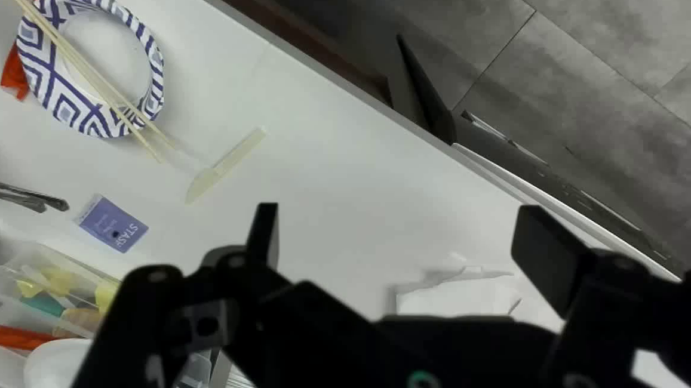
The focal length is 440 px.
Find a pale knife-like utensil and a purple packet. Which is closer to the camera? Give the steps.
Pale knife-like utensil: pixel (225, 164), depth ~ 52.6 cm
Purple packet: pixel (111, 223), depth ~ 57.9 cm
Compare the depths: 52.6 < 57.9
Closer: pale knife-like utensil
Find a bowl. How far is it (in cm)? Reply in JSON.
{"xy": [40, 86], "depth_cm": 45.7}
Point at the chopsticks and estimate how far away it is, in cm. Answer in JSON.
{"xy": [83, 67], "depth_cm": 47.4}
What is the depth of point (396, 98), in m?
0.656
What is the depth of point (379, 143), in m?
0.499
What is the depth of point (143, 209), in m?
0.570
